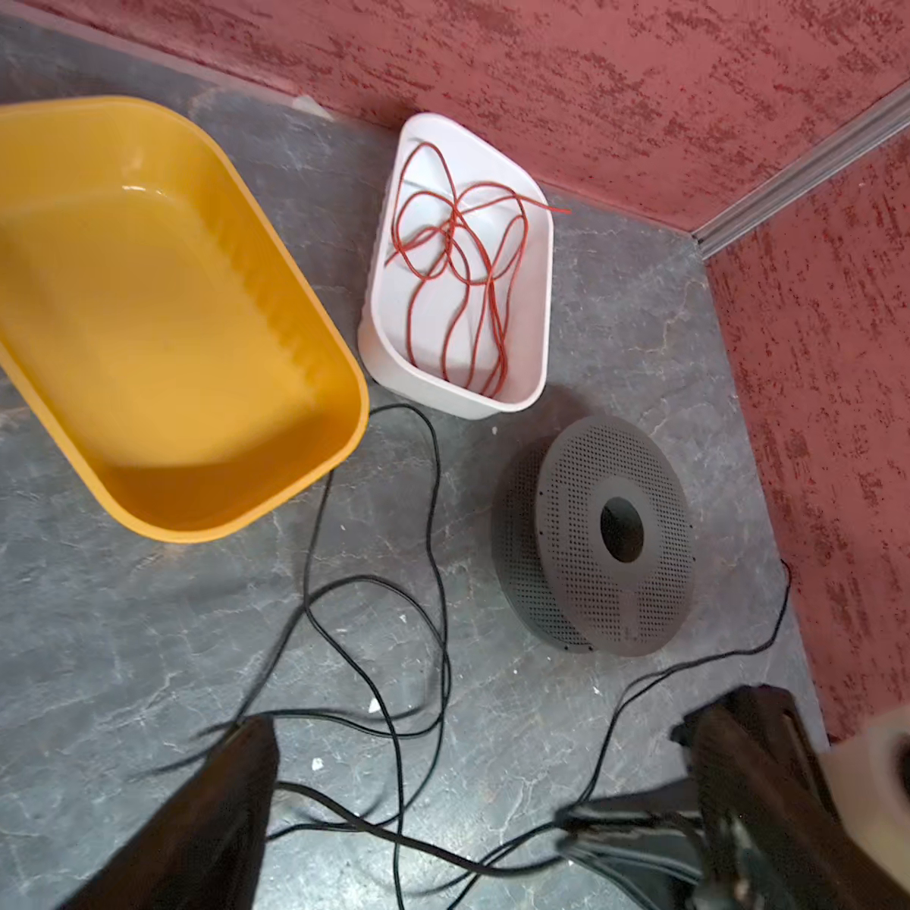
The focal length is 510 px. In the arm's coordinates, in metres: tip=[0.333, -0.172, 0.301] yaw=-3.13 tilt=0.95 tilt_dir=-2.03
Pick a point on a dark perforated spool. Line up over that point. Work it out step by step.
Dark perforated spool: pixel (598, 535)
Going straight down, the gripper lands at: (232, 677)
Error right in the picture: about 0.261 m
Error up in the picture: about 0.100 m
Picture right, in the arm's axes = (cos(yaw), sin(yaw)) = (cos(-3.13), sin(-3.13)) = (-1.000, -0.012)
Picture up, in the arm's axes = (-sin(yaw), cos(yaw)) = (0.012, -1.000)
Move = error right * picture right + error up * picture up = 0.261 * (-1.000, -0.012) + 0.100 * (0.012, -1.000) = (-0.260, -0.103) m
Goal = tip + move = (0.333, -0.172) + (-0.260, -0.103) = (0.073, -0.275) m
Length of the move = sqrt((-0.260)^2 + (-0.103)^2) = 0.280 m
Lined up already (within 0.02 m)? 0.280 >= 0.02, so no
